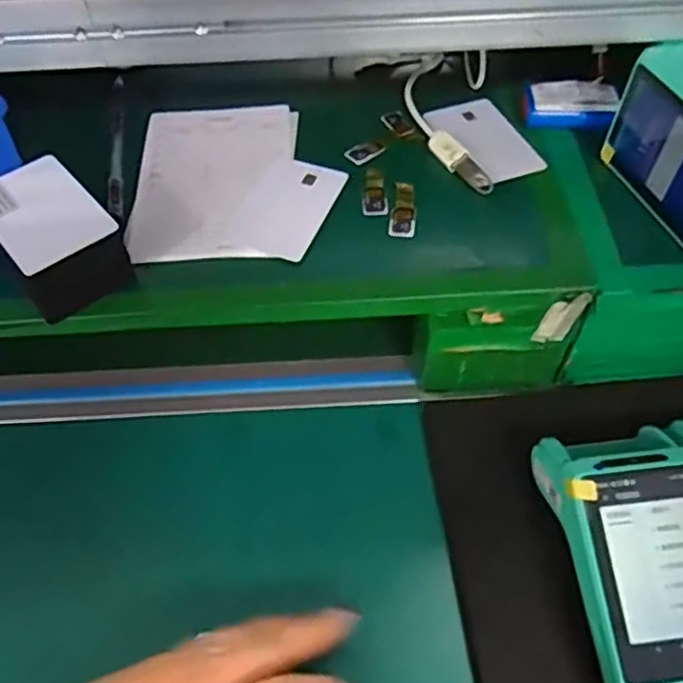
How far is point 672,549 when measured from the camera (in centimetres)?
33.1

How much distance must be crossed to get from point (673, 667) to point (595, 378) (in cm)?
18.6

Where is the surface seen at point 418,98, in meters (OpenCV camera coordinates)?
(0.057, -0.179, 0.473)

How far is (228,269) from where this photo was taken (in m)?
0.383

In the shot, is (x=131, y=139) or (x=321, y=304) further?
(x=131, y=139)

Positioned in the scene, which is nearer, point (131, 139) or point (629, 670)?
point (629, 670)

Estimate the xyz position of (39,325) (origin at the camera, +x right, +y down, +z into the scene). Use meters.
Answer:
(-0.171, -0.009, 0.363)

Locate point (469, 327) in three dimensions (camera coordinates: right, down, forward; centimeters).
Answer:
(7.9, -0.9, 39.6)

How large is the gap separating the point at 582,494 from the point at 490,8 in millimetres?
282

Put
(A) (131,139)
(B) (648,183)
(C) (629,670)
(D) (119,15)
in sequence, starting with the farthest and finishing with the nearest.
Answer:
(A) (131,139) → (B) (648,183) → (D) (119,15) → (C) (629,670)

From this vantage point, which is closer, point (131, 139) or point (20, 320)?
point (20, 320)

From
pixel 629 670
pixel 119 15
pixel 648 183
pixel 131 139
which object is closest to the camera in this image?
pixel 629 670

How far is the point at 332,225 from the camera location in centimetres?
40.0

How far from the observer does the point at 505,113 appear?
0.480m

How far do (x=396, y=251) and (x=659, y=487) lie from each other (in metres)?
0.197

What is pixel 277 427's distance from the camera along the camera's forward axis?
1.441ft

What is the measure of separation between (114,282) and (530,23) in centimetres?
28.8

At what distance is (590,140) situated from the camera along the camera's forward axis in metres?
0.440

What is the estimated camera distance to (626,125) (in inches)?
15.96

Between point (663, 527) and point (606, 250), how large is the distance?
0.537 ft

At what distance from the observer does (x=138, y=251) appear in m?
0.385

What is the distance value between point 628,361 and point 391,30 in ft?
0.852

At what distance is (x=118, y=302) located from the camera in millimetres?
371
